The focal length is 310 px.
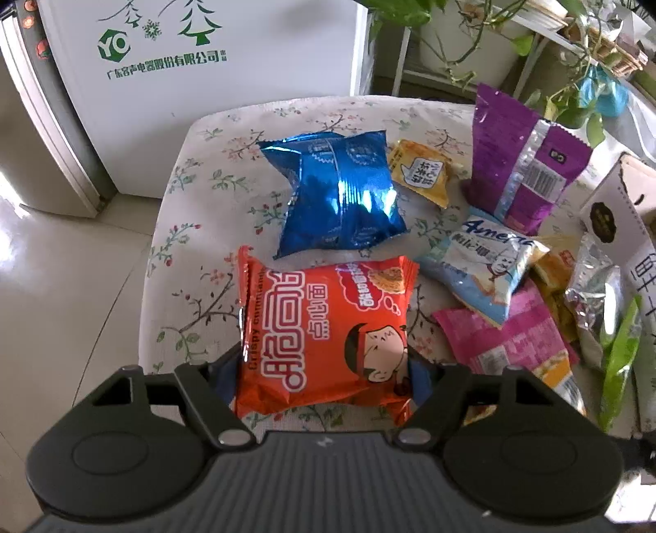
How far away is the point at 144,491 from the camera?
0.127ft

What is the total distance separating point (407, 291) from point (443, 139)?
22.2 cm

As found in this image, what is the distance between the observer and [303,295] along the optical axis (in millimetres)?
130

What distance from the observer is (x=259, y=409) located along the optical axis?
0.11 metres

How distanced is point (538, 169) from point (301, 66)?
269 millimetres

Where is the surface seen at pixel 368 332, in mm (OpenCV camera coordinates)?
(18, 23, 122)

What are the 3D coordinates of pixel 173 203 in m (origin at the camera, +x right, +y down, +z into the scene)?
(-0.120, -0.058, 0.219)

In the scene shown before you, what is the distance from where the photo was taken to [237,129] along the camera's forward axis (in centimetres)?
27.7

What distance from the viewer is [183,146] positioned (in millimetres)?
268

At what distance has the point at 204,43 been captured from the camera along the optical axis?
26.2 centimetres

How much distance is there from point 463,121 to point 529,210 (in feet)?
0.67

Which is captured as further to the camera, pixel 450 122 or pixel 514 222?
pixel 450 122

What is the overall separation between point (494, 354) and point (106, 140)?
652 mm

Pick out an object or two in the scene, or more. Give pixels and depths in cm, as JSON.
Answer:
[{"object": "floral-clothed bench", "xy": [193, 229], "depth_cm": 20.3}, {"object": "blue pack", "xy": [340, 197], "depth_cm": 16.4}, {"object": "orange pack", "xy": [324, 332], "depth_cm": 12.1}]

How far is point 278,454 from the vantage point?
0.06 m

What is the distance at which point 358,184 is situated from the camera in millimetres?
164

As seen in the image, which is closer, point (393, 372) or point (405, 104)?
point (393, 372)

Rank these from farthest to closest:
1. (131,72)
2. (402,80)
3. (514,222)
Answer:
(402,80) → (131,72) → (514,222)
